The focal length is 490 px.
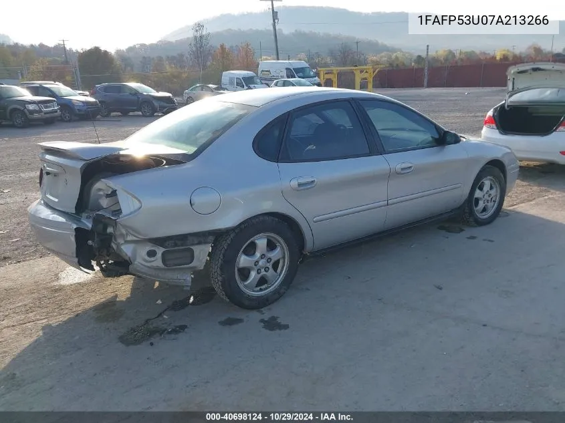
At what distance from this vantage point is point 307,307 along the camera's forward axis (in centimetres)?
382

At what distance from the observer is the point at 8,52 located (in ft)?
145

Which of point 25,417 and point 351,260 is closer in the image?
point 25,417

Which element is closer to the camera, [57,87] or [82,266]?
[82,266]

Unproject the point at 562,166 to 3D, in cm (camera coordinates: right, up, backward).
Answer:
(491, 78, -852)

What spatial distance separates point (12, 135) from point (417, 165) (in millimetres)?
15740

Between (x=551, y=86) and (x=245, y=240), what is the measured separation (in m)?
6.98

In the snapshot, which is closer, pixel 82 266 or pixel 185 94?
pixel 82 266

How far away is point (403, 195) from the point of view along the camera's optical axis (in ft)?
15.0

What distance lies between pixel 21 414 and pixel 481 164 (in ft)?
15.5

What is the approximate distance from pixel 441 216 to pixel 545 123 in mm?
4457

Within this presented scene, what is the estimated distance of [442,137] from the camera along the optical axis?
192 inches

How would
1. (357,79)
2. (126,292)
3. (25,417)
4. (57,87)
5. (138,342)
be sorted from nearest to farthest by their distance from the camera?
1. (25,417)
2. (138,342)
3. (126,292)
4. (57,87)
5. (357,79)

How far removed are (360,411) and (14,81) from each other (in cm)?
3462

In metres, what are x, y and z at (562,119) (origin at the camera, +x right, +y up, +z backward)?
(4.15, 1.36, -7.21)

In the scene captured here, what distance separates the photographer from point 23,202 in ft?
23.5

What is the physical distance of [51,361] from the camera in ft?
10.5

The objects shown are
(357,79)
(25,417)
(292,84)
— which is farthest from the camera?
(357,79)

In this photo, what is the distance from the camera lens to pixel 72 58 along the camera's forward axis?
3216 cm

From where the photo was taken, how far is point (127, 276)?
4.55 meters

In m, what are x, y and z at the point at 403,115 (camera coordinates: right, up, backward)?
(1.18, 0.94, -4.76)

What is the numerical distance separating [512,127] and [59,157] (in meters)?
7.28

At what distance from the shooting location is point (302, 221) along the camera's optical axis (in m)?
3.91
